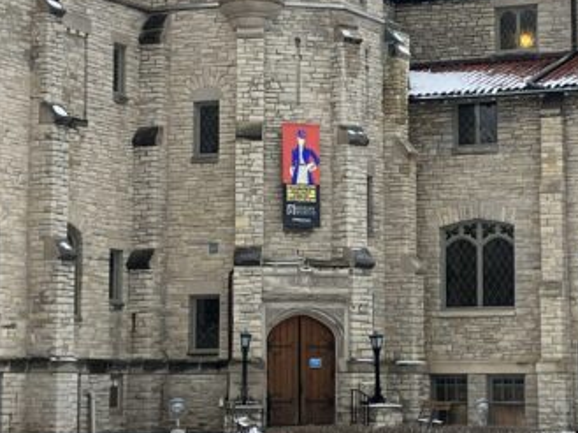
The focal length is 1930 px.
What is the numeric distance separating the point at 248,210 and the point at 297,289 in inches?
86.5

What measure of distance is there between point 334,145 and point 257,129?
83.1 inches

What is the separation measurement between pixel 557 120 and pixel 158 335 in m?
11.2

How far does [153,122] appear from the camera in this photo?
46.2 m

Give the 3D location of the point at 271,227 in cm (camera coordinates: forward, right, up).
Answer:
(4490, -41, -26)

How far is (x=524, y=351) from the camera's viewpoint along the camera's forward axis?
47916mm

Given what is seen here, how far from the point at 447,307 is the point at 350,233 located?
15.9ft

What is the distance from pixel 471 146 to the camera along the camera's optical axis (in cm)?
4911

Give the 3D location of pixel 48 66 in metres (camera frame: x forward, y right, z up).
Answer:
(42.36, -5.28, 3.30)

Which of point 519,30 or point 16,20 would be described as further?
point 519,30

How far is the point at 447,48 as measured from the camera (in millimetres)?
52401

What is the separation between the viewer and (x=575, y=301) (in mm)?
47168

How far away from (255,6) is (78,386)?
9681 millimetres

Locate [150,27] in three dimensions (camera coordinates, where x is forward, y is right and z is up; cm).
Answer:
(4654, -336, 456)

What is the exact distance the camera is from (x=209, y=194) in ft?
149

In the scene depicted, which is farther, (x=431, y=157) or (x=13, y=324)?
(x=431, y=157)

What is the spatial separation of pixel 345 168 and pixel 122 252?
18.5 feet

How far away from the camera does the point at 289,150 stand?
44.7 metres

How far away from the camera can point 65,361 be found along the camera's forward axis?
41713 millimetres

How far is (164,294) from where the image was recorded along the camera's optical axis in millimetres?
45860
